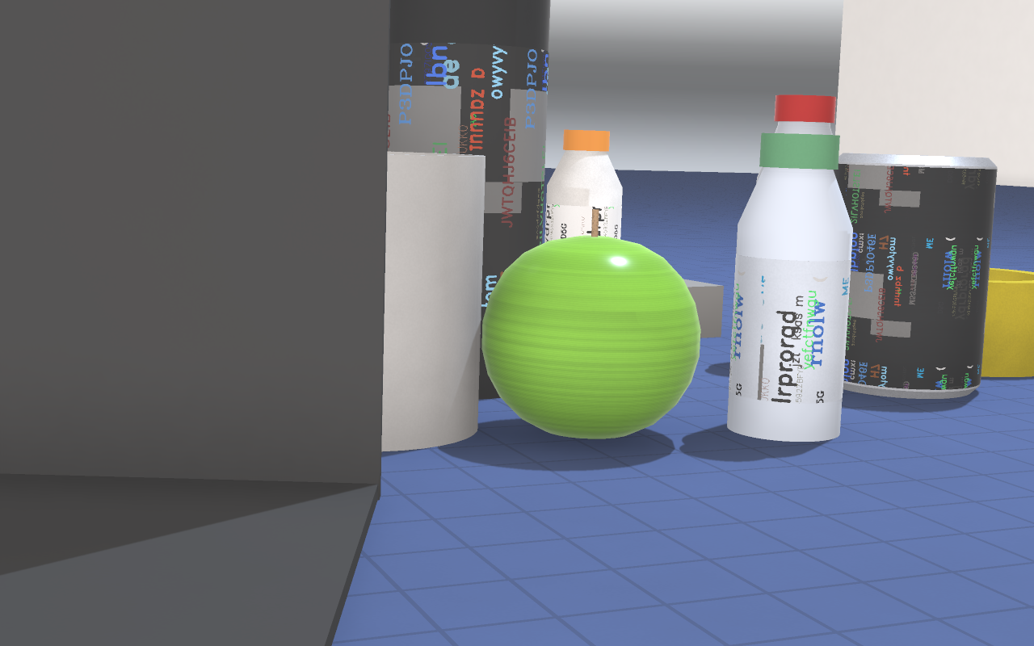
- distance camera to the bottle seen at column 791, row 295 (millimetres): 521
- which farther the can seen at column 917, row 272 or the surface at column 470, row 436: can seen at column 917, row 272
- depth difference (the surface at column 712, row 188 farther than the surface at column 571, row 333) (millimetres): 3155
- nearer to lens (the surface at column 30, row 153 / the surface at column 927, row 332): surface at column 30, row 153
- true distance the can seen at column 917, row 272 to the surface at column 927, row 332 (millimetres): 28
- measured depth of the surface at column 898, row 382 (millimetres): 626
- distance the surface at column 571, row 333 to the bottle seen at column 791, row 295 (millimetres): 94
